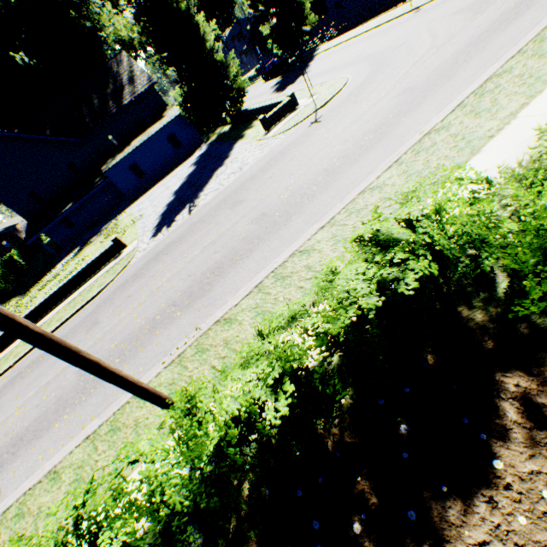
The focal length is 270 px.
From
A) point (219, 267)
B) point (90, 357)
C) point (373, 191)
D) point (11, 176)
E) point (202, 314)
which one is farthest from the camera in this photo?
point (11, 176)

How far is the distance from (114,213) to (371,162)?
29284 mm

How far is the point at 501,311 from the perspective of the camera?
4.00m

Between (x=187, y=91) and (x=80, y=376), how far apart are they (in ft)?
77.9

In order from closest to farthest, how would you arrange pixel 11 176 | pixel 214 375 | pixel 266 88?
pixel 214 375
pixel 11 176
pixel 266 88

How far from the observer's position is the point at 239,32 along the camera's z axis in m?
71.4

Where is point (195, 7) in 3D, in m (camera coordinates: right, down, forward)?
(-6.16, -20.97, 21.55)

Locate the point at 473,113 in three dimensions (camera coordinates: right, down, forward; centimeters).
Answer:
(546, -439, 748)

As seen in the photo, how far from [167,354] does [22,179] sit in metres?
33.4

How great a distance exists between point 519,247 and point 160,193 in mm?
24926

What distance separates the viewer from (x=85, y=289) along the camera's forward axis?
1545cm

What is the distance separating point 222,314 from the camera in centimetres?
725

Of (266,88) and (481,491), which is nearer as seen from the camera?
(481,491)

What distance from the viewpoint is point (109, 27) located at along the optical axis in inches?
1292

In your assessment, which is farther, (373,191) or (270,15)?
(270,15)

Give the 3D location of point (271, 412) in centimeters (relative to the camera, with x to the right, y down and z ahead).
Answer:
(-2, 151, 297)

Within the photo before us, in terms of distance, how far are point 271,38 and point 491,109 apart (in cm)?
3768

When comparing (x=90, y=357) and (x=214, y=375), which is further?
(x=214, y=375)

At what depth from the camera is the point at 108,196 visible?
32406 millimetres

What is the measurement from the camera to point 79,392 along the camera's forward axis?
338 inches

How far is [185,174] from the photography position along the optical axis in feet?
76.7

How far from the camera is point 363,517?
3.25m

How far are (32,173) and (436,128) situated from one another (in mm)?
36989
